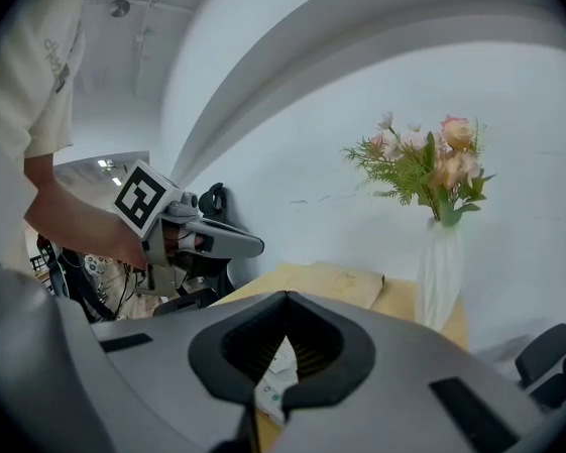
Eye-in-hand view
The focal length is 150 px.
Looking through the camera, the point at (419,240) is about 29.7 cm away.
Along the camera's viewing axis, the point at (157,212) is 13.6 cm out.
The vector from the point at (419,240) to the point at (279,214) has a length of 47.8 cm.
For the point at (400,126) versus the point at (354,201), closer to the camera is the point at (400,126).
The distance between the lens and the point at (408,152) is 12.8 cm.
